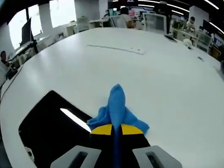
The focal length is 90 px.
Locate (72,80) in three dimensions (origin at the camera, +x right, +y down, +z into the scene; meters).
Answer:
(-0.107, -0.011, 0.228)

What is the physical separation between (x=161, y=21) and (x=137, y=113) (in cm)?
163.8

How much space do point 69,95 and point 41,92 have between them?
100 millimetres

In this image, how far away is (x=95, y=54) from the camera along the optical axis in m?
0.336

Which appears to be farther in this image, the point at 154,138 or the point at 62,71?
the point at 62,71

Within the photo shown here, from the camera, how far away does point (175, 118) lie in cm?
13.3

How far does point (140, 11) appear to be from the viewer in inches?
136.69

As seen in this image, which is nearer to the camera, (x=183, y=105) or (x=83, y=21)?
(x=183, y=105)

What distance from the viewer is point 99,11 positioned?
481.8 cm

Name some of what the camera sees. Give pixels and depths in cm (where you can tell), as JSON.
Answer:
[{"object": "round white table", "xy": [174, 78], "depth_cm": 21.6}, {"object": "thin flat strip", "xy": [117, 48], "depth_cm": 37.1}, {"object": "mirror", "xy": [51, 129]}, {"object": "blue cloth", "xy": [116, 108], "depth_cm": 11.6}]

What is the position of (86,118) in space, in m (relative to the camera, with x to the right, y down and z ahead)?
(-0.044, 0.058, 0.142)

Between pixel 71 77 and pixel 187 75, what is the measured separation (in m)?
0.375

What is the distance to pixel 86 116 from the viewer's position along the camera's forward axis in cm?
14.4

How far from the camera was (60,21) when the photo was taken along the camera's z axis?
3.425 metres

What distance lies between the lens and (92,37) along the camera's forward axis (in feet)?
1.845

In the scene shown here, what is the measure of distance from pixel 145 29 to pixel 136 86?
1713 mm

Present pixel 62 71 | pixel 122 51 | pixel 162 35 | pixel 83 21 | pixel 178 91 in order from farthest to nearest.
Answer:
pixel 83 21, pixel 162 35, pixel 122 51, pixel 62 71, pixel 178 91

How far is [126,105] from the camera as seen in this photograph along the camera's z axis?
0.165 metres
